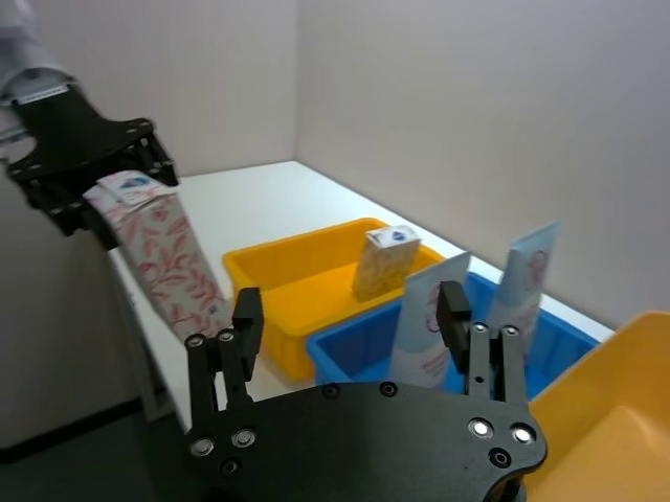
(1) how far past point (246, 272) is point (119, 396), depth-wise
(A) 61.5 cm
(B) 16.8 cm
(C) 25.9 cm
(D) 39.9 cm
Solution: A
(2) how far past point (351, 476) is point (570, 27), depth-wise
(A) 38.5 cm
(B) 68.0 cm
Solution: A
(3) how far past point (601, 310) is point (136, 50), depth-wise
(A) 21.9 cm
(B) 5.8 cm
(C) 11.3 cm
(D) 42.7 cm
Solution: A
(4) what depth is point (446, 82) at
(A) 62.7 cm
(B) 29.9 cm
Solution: A
